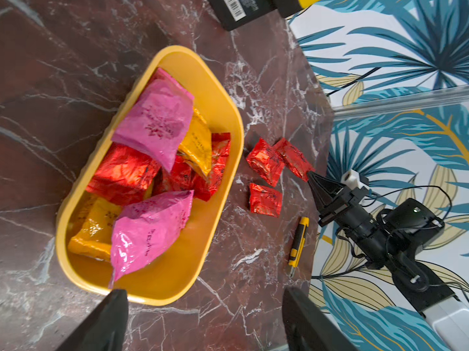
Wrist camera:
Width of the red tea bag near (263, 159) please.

roughly 53 millimeters

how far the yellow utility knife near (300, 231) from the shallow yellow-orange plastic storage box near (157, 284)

roughly 471 millimeters

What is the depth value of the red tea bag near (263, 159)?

roughly 433 millimeters

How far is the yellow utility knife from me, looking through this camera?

roughly 599 millimeters

